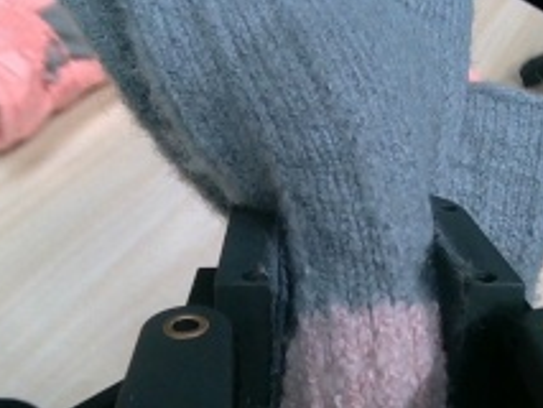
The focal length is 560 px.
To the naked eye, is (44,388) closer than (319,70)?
No

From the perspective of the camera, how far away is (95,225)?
31.0cm

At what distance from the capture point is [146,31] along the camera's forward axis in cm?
9.5

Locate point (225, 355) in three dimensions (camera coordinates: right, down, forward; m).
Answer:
(-0.005, 0.018, 0.066)

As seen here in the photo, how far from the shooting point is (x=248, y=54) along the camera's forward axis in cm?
9.2

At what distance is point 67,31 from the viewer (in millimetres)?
325

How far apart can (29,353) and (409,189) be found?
0.24 meters

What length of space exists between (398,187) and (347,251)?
0.01 meters

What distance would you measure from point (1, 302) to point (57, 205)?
6.0cm

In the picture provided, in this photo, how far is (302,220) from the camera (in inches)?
3.44

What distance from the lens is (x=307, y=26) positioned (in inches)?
3.68

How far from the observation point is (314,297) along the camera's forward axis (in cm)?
8.5

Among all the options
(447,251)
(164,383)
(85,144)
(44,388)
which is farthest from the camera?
(85,144)

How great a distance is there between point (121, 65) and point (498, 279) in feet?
0.23

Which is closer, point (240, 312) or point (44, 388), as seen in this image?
point (240, 312)

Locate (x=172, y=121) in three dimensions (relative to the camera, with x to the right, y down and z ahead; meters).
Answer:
(-0.017, -0.014, 0.097)

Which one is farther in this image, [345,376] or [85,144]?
[85,144]

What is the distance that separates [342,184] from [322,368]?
0.03 metres

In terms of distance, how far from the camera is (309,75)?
3.55 inches

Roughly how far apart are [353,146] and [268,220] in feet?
0.06

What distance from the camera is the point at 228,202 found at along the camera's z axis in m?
0.10

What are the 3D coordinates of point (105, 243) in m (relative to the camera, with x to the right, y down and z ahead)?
(-0.090, 0.022, 0.305)

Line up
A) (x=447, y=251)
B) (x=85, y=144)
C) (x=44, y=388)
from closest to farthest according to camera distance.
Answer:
(x=447, y=251) → (x=44, y=388) → (x=85, y=144)
